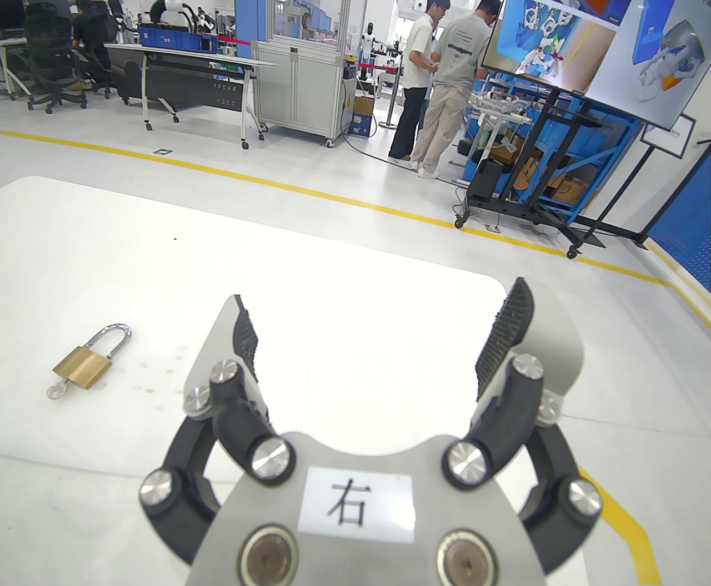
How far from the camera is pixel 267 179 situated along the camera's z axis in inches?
89.37

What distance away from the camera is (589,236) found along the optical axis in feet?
7.826

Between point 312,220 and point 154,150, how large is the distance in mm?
1814

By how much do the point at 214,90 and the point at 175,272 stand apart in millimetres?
3086

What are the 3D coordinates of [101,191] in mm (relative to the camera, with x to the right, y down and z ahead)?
(-511, -170, 484)

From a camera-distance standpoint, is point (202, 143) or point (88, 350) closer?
point (88, 350)

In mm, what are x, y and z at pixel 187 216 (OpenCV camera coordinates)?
(-322, -115, 480)

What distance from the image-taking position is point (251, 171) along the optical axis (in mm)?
2337

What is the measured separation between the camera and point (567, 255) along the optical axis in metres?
2.106

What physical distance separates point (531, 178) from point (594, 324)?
1.612 m

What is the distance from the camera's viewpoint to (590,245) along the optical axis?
2317 millimetres

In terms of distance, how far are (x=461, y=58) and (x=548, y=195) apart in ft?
5.038

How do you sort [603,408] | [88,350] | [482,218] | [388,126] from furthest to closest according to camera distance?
[388,126] → [482,218] → [603,408] → [88,350]

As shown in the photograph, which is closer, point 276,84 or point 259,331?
point 259,331

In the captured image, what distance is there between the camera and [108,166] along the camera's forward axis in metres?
2.025

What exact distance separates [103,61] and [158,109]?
1.198 meters

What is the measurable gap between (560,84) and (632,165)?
4.450 feet

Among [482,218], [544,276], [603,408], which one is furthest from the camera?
[482,218]

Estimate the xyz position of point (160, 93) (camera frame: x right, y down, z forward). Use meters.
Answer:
(-2.080, -1.907, 2.559)

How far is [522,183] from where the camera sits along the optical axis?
263.0 cm

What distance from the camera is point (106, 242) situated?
39.6 centimetres

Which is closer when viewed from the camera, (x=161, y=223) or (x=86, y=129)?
(x=161, y=223)

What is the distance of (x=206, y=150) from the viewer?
8.246 feet
